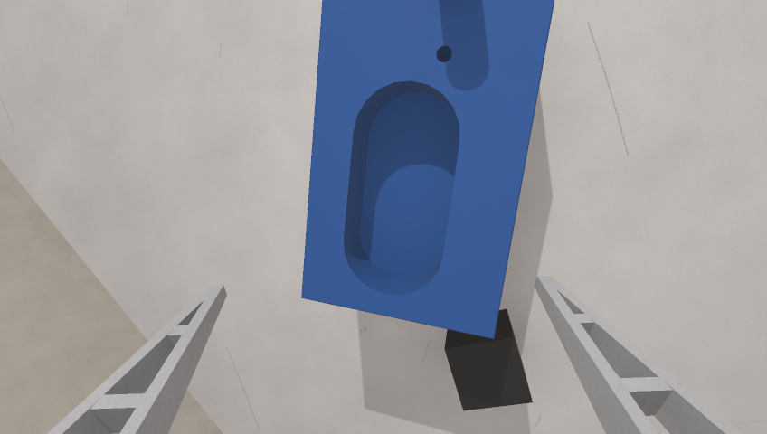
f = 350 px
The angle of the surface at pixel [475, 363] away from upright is 90 degrees.
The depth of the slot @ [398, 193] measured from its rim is 2 centimeters.
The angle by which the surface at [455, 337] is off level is 90 degrees.
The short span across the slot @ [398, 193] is 4 centimeters.
